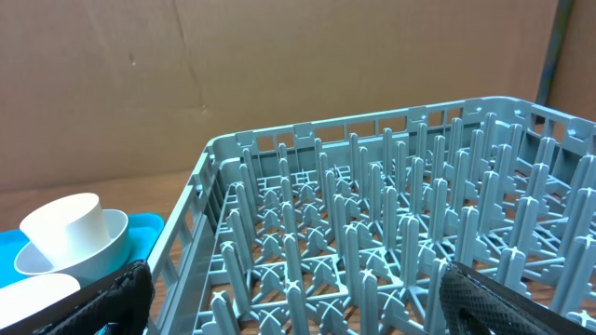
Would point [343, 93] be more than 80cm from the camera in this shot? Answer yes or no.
No.
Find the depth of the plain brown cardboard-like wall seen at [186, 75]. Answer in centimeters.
55.7cm.
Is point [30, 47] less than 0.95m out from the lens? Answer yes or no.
Yes.
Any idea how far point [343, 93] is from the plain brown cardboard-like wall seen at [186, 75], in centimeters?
29.5cm.
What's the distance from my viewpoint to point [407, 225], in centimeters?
27.1cm.
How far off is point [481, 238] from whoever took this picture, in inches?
13.3in.
